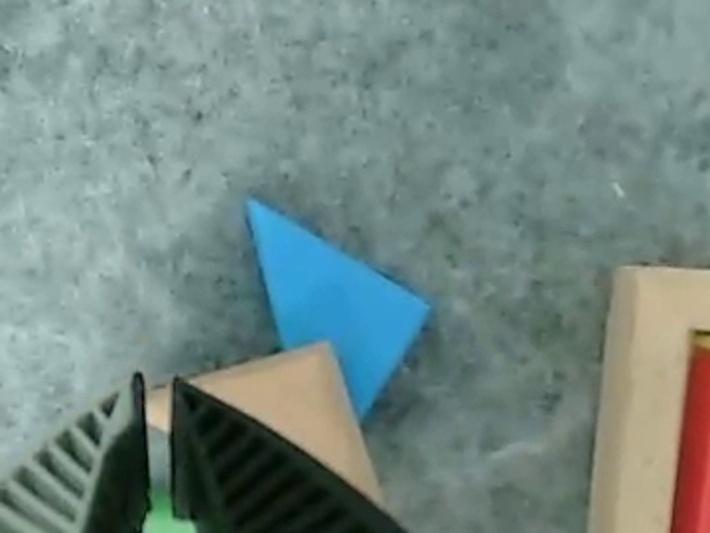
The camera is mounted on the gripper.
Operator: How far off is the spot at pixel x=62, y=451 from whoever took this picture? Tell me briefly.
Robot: In this image, the depth of the spot at pixel x=62, y=451 is roughly 10.4 cm.
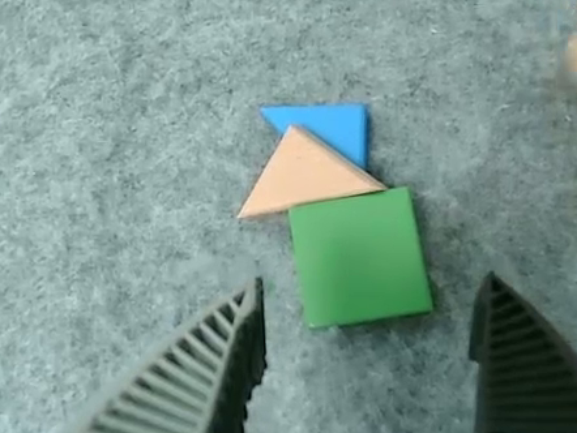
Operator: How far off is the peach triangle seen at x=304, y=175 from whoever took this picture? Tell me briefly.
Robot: In this image, the depth of the peach triangle seen at x=304, y=175 is roughly 15.5 cm.
